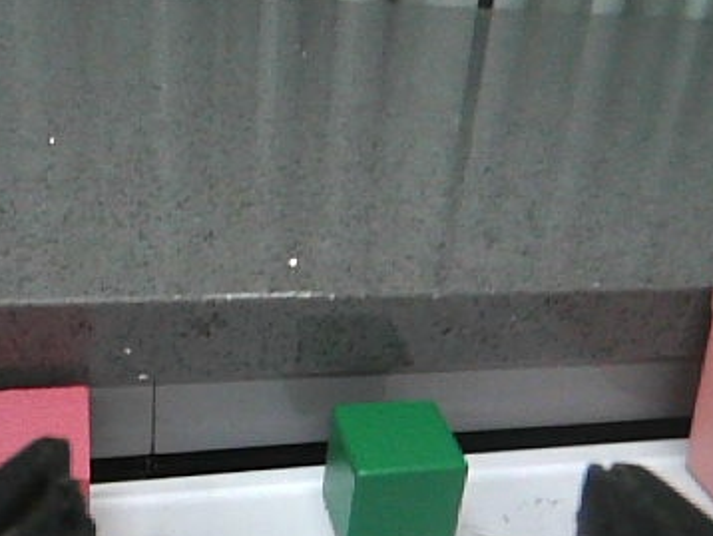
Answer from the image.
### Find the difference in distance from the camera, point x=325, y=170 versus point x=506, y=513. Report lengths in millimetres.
Looks like 112 millimetres.

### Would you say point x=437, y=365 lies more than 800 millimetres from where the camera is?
nope

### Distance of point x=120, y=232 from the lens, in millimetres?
Roughly 460 millimetres.

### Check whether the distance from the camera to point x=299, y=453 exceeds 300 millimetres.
yep

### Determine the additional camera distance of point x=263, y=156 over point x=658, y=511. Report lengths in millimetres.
Estimated 477 millimetres.

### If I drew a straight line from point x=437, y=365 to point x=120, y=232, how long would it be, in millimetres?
approx 162 millimetres

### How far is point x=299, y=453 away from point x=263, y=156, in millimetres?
approx 187 millimetres

